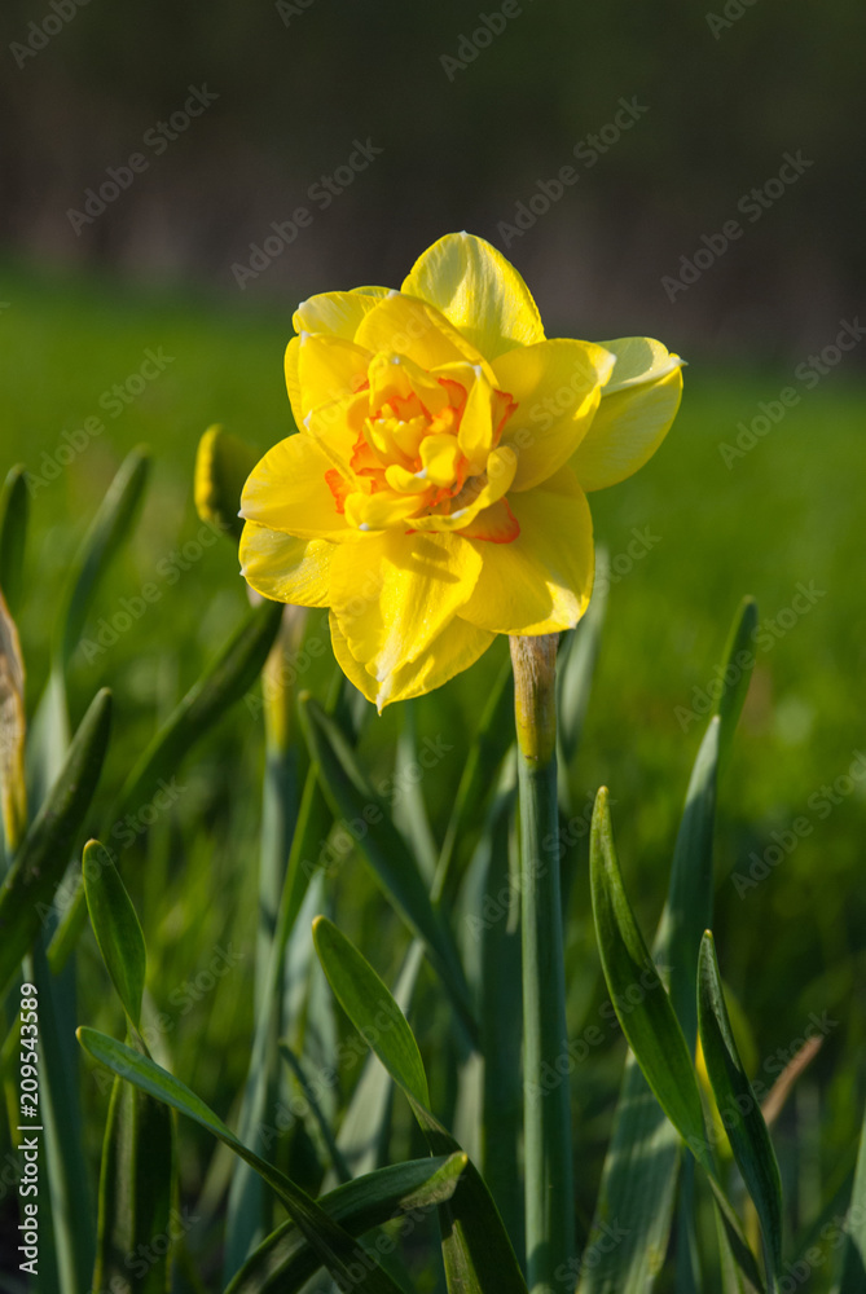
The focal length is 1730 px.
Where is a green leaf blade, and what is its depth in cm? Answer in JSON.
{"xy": [641, 976], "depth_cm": 39.1}
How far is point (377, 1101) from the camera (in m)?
0.490
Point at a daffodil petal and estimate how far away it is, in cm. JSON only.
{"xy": [537, 564], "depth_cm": 36.3}
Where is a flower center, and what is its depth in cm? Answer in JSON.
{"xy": [423, 449], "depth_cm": 34.9}
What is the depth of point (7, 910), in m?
0.425
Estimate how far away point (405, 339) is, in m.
0.363
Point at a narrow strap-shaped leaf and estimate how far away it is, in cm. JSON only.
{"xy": [183, 739], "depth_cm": 46.7}
